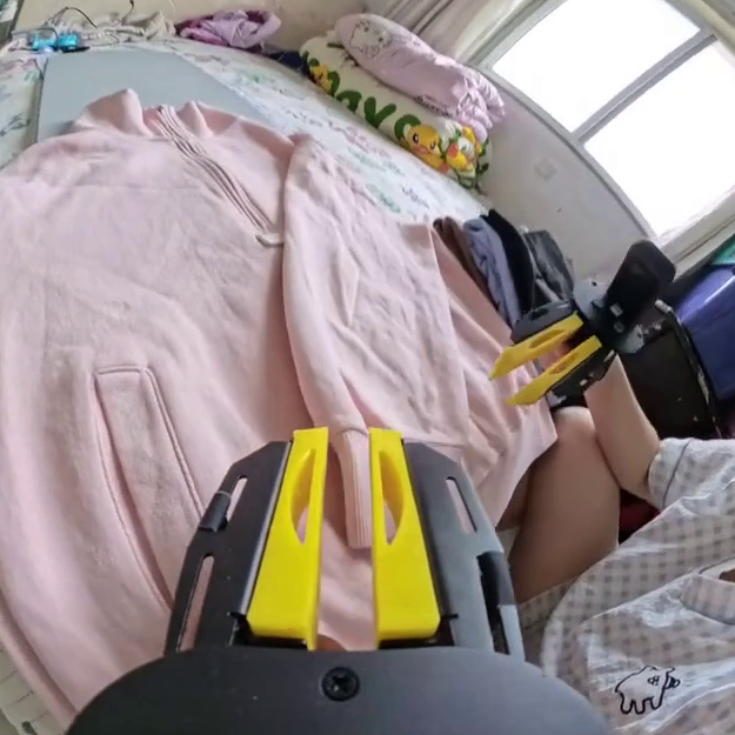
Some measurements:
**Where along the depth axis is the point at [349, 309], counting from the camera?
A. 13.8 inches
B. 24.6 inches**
A

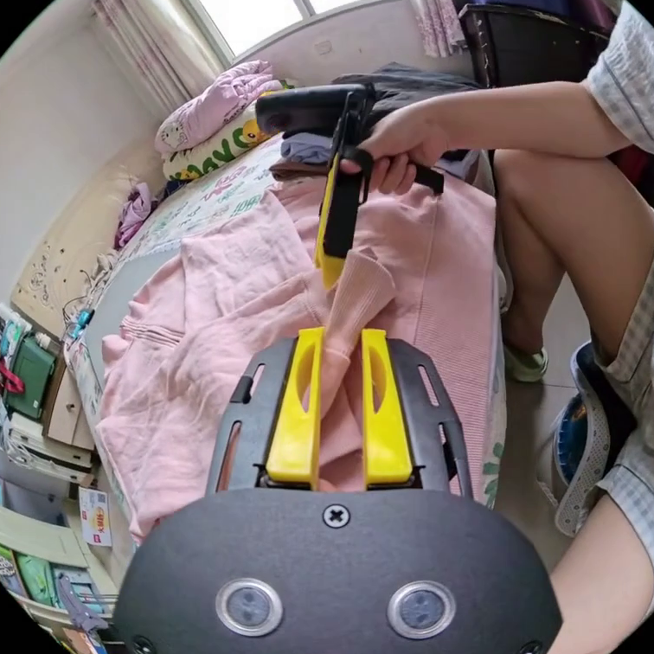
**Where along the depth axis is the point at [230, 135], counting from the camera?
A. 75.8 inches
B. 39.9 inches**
B

